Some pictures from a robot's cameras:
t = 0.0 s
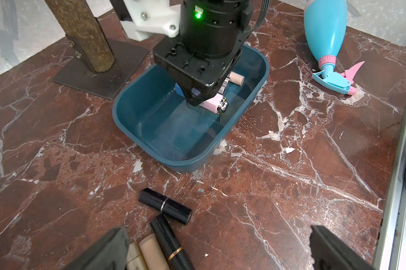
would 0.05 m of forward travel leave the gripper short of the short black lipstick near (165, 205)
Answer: yes
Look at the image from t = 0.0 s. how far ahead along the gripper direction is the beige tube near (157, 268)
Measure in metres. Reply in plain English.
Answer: 0.066 m more.
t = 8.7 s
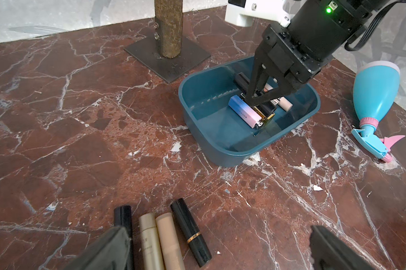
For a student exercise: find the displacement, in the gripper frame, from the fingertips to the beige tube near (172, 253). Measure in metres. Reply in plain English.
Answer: 0.052 m to the left, 0.132 m down and 0.072 m forward from the fingertips.
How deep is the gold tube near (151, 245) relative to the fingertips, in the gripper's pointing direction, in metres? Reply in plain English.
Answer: That'd be 0.077 m.
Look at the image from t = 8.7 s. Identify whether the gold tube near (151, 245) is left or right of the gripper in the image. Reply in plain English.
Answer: Left.
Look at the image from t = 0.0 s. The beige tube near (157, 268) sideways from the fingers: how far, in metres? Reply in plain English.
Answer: Looks like 0.070 m to the left.
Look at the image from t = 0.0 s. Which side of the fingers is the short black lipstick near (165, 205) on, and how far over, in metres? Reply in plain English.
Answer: 0.070 m to the left to line up with the short black lipstick near (165, 205).
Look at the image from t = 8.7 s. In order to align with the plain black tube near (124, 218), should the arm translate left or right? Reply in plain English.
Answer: Left, as far as I can tell.
